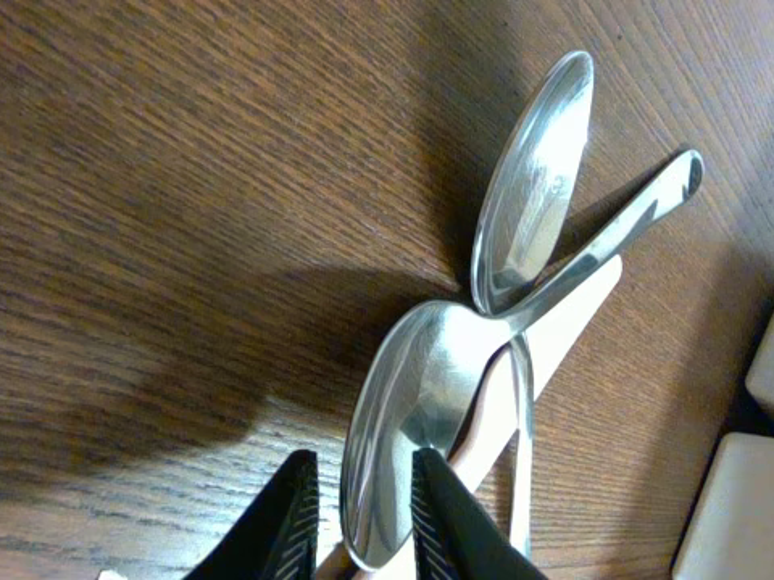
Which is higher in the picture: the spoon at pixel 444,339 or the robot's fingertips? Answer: In the picture, the spoon at pixel 444,339 appears higher than the robot's fingertips.
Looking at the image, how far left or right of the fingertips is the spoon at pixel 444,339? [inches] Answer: Roughly 0.7 inches right.
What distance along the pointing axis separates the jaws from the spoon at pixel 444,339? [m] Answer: About 0.033 meters along the axis.
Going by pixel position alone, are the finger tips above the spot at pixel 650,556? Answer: Yes.
